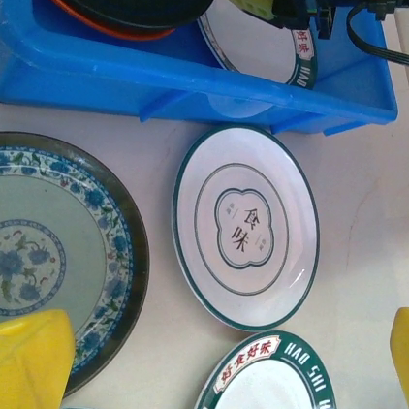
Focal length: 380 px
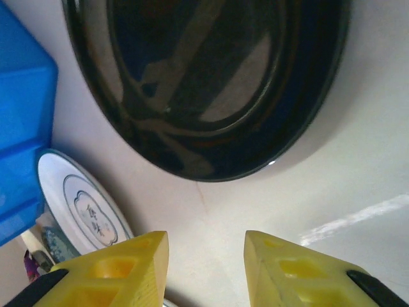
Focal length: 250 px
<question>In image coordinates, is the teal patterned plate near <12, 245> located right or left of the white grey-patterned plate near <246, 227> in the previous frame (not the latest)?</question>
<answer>left</answer>
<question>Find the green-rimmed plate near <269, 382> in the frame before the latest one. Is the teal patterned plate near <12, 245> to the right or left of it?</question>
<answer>left</answer>
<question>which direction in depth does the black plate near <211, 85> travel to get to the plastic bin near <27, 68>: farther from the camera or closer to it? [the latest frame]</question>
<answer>farther</answer>
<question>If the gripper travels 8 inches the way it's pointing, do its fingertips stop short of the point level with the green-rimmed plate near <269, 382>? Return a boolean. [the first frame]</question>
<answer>false</answer>
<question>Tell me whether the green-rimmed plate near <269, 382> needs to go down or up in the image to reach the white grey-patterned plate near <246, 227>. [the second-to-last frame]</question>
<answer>up</answer>
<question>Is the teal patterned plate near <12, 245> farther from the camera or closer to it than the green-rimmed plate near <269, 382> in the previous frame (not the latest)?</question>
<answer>closer</answer>
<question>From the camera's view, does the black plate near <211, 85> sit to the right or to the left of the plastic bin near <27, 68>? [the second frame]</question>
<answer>right</answer>
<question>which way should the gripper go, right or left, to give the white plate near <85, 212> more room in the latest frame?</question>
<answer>right</answer>
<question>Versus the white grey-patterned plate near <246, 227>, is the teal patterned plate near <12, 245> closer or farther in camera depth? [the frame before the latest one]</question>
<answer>closer</answer>
